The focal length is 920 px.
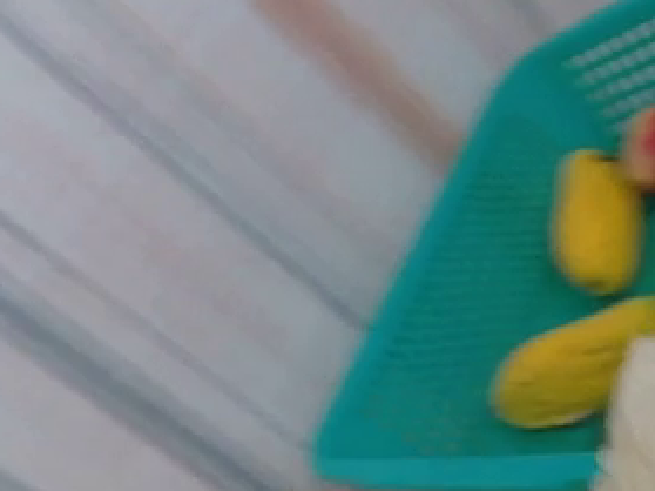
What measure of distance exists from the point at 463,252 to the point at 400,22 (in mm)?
165

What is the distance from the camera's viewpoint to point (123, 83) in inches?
21.07

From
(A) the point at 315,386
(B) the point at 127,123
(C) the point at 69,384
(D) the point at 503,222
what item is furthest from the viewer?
(D) the point at 503,222

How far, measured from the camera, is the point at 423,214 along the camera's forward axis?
63.1cm

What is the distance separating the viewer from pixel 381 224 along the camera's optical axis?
2.013ft

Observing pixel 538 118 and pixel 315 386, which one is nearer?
pixel 315 386

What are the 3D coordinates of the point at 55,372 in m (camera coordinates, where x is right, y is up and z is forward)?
(-0.150, -0.070, 0.495)

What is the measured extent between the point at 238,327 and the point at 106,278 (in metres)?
0.086

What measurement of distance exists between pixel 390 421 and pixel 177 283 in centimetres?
15.0

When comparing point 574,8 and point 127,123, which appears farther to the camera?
point 574,8

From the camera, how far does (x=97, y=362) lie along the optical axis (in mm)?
507

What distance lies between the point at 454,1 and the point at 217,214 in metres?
0.245

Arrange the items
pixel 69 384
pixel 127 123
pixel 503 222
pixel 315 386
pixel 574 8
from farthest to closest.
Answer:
1. pixel 574 8
2. pixel 503 222
3. pixel 315 386
4. pixel 127 123
5. pixel 69 384

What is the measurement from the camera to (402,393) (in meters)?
0.547

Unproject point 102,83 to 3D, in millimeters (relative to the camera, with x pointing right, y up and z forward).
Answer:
(-130, 92, 529)

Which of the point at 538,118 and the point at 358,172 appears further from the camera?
the point at 538,118

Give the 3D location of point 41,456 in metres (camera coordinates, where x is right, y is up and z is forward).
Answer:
(-0.156, -0.115, 0.485)

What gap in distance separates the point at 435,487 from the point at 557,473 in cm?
7.3

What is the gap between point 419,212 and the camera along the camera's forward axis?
0.630 meters

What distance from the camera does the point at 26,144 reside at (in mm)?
503

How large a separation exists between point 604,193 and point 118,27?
31.4cm

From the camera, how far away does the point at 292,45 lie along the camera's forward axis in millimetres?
595

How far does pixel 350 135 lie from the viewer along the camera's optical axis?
610mm
